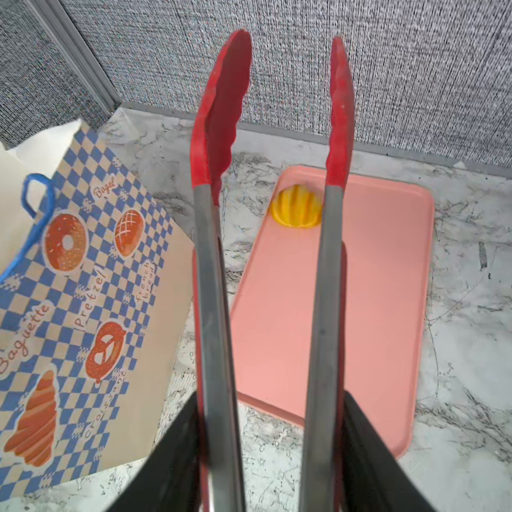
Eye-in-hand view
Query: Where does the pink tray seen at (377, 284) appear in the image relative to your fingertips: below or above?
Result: above
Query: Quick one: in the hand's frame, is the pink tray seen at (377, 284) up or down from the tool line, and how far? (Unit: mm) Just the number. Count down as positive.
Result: 165
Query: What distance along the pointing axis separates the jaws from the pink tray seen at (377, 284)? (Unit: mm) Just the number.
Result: 302
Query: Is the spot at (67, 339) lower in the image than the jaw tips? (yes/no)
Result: no
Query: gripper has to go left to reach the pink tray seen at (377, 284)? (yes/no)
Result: no
